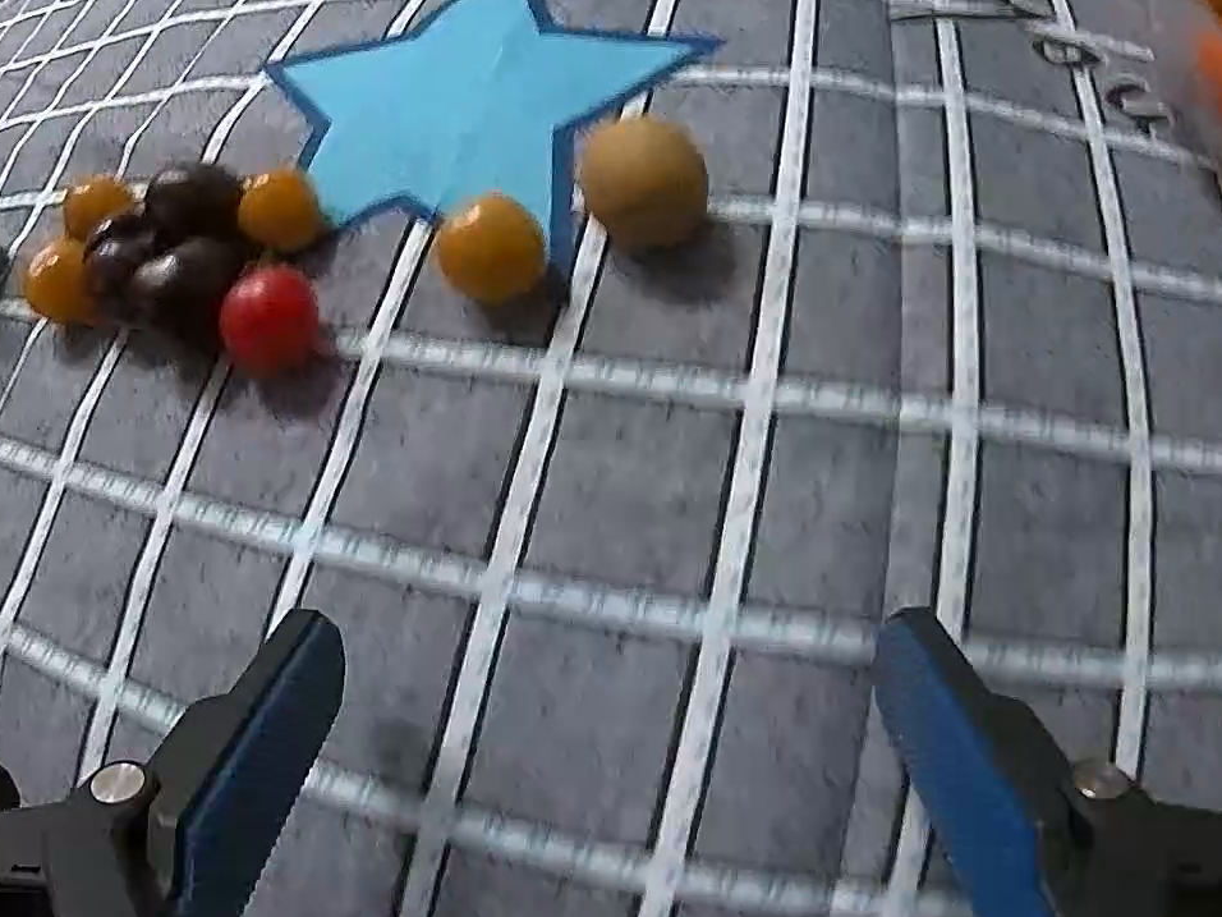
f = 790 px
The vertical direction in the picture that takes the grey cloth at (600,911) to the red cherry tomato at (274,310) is up.
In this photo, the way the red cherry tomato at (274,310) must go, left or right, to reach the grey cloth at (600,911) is right.
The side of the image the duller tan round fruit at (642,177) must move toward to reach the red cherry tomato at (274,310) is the left.
